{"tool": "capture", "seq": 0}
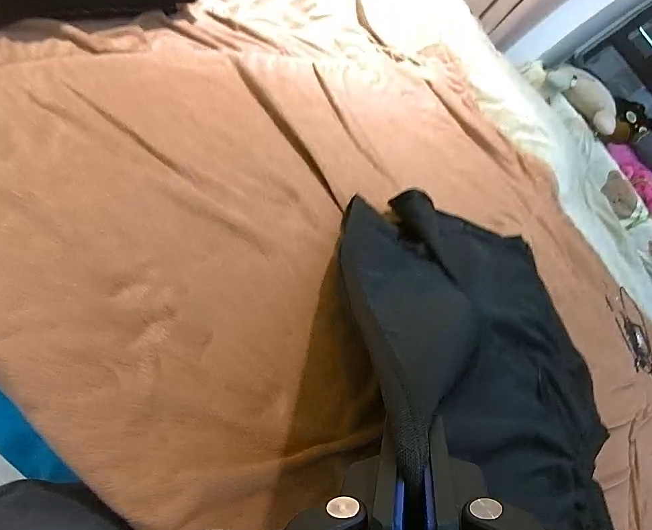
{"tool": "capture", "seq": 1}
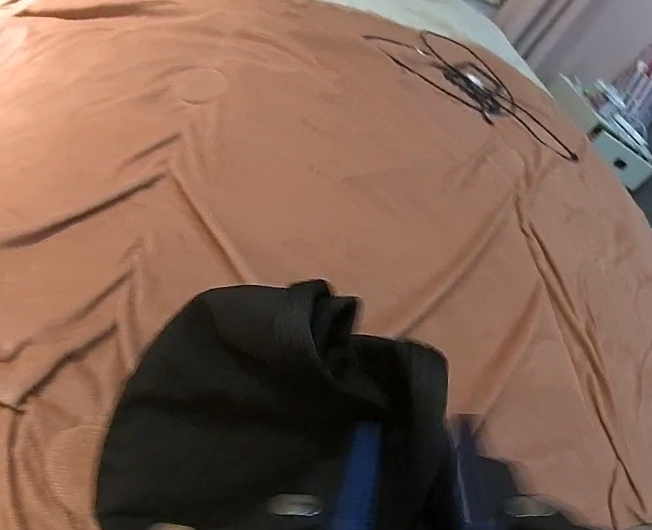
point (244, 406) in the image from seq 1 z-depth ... 5.5 inches
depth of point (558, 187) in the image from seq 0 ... 33.9 inches
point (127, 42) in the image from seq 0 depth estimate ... 12.7 inches
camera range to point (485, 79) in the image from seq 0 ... 36.5 inches
